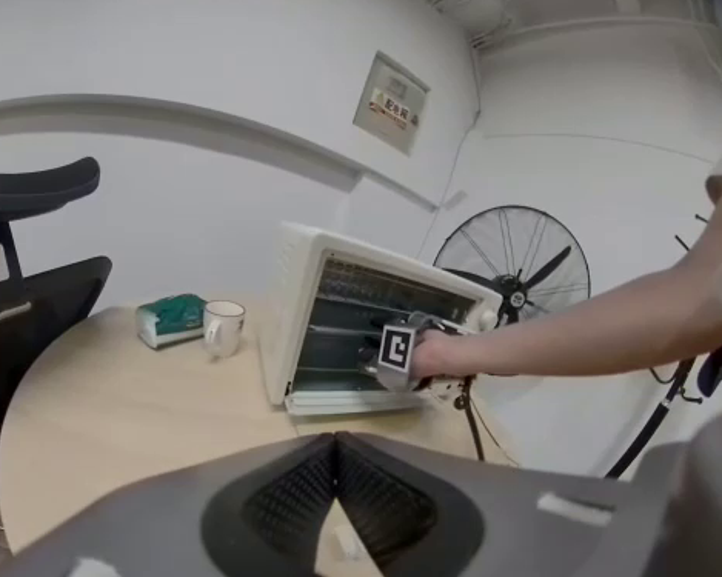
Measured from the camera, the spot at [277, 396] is 29.1 centimetres away.
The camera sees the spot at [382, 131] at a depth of 129.4 centimetres.
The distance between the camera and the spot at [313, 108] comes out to 104.5 centimetres.
